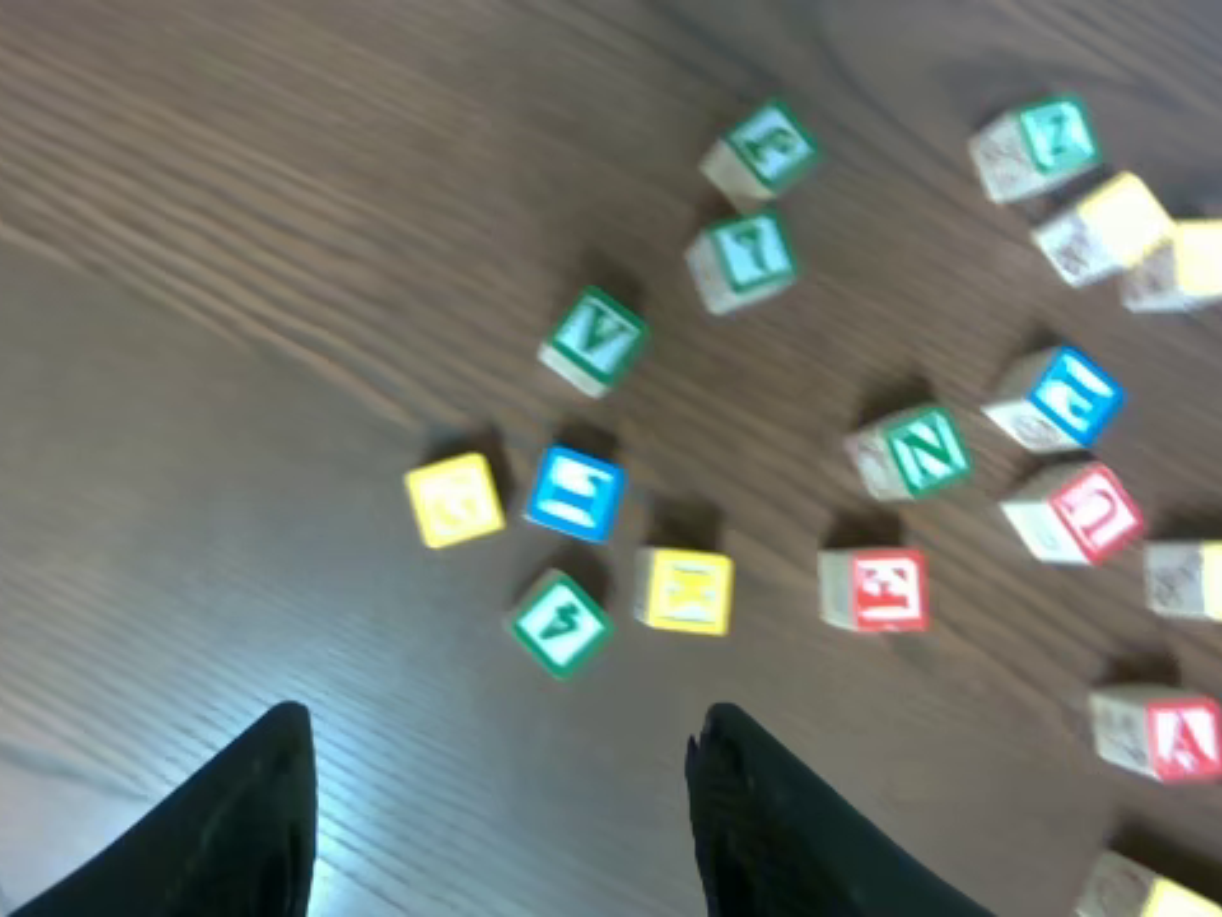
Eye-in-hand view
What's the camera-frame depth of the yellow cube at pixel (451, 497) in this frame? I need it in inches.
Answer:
Looks like 12.5 in.
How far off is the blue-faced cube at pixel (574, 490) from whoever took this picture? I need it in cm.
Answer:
Close to 31.9 cm.
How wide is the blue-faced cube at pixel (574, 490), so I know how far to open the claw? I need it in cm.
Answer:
About 3.2 cm across.
